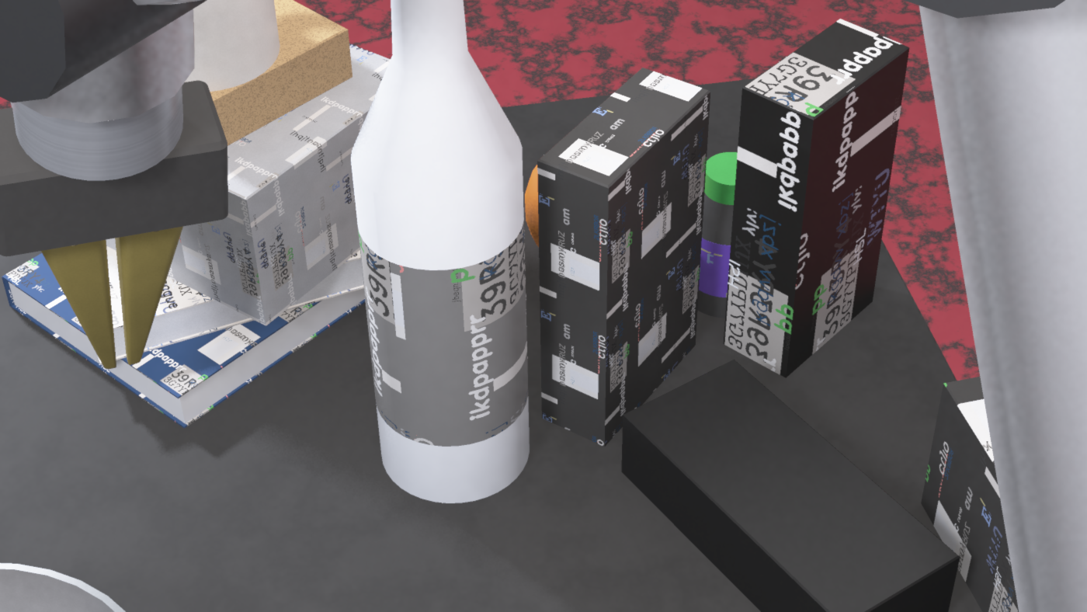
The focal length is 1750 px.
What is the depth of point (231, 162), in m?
0.871
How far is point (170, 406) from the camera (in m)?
0.912
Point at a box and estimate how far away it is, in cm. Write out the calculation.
Position in the image: (811, 193)
Edge pixels: (781, 375), (832, 24)
Apparent size = √((832 − 781)² + (375 − 24)²) = 355 px
True size ≈ 18.7 cm
Depth = focal length × true size / apparent size = 1750 × 18.7 / 355 = 92.2 cm
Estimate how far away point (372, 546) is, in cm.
84.7
